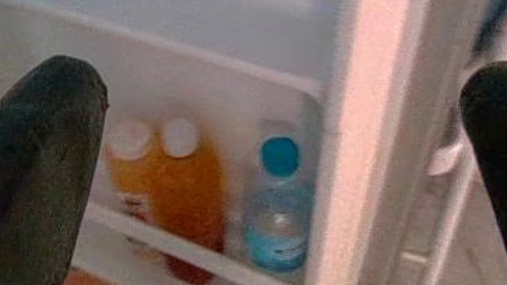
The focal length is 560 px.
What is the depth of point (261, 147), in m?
0.428
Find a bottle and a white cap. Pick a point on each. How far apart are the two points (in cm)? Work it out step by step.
Bottle: pixel (280, 204), depth ≈ 44.6 cm
White cap: pixel (180, 136), depth ≈ 47.9 cm
Gap across the image ≈ 9.7 cm
Depth gap = 47.9 - 44.6 = 3.3 cm
Straight-line distance = √(gap across the image² + depth gap²) = √(9.7² + 3.3²) = 10.2 cm
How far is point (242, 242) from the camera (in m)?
0.524
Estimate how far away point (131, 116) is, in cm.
52.9
